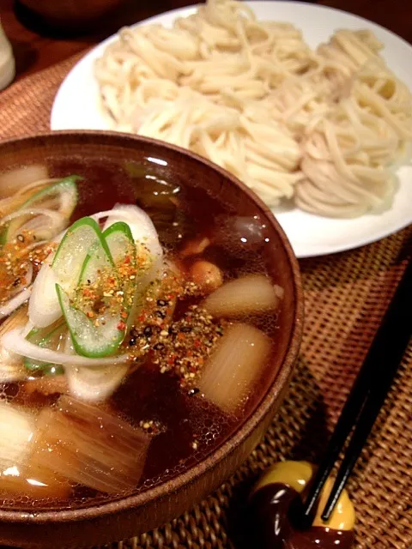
Input: how wide the onion slice in broth at (90, 446) is in inches? No need to be exact.
Output: 1 inch
Input: would the glossy ceramic chopstick rest at (287, 508) be more than 3.9 inches across
(yes/no)
Output: No
Input: the cooked leek piece at (234, 366) broader than 1.4 inches
(yes/no)
Output: No
